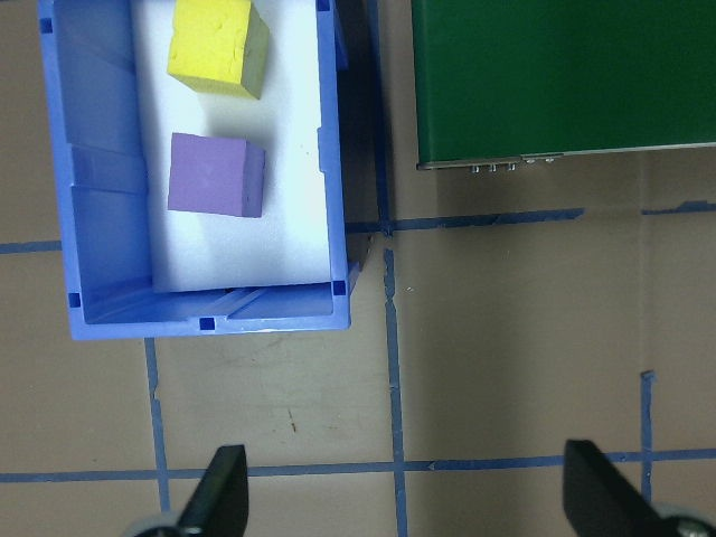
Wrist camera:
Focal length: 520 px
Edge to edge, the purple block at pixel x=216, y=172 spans 7.9 cm.
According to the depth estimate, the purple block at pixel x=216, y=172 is 40.6 cm from the camera.
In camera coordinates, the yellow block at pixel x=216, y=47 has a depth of 39.3 cm.
